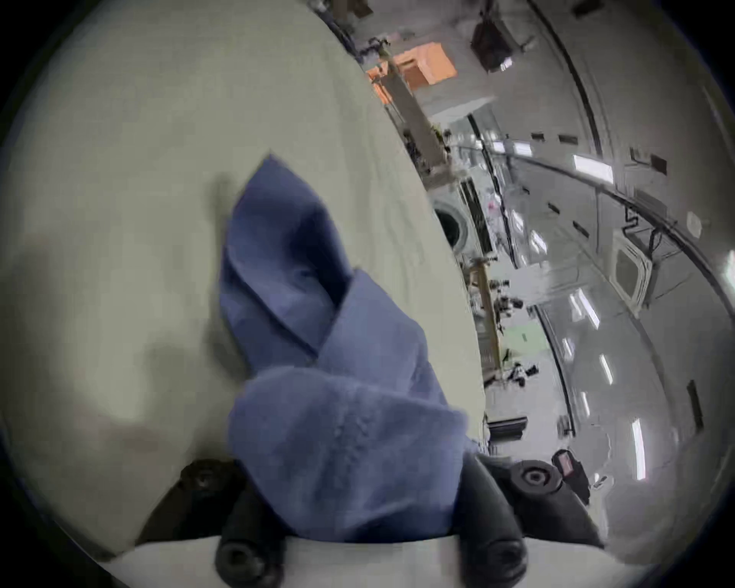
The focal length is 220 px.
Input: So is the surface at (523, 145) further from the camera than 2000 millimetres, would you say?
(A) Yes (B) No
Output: (A) Yes
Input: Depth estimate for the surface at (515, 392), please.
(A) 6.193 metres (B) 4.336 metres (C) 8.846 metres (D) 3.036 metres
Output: (B) 4.336 metres
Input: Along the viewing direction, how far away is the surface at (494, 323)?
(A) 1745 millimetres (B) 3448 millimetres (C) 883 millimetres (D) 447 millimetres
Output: (A) 1745 millimetres
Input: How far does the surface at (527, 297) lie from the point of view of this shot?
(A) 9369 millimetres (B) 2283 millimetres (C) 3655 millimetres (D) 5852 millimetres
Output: (D) 5852 millimetres
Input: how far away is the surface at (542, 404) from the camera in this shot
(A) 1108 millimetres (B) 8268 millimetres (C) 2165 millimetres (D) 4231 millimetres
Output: (D) 4231 millimetres
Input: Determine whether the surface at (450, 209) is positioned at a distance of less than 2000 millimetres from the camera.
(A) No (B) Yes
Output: (B) Yes
